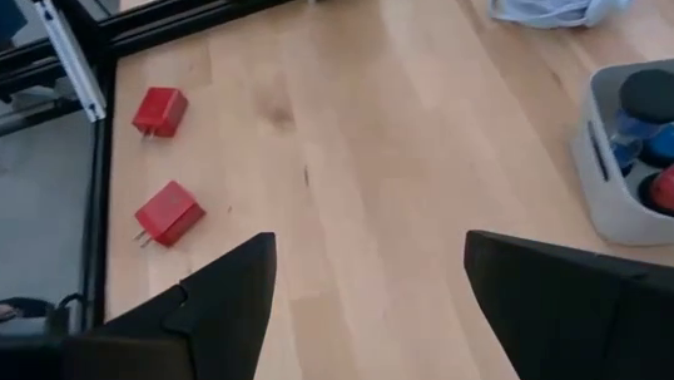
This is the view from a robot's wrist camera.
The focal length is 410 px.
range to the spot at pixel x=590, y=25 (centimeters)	44.1
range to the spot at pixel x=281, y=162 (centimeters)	45.4
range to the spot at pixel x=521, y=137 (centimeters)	41.2
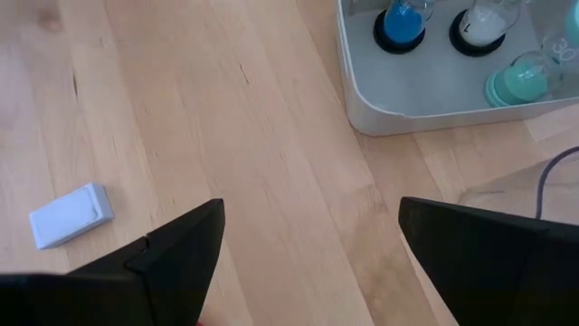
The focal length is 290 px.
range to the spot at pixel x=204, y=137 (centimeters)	27.6
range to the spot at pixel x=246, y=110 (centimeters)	27.8
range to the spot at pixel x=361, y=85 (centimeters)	27.2
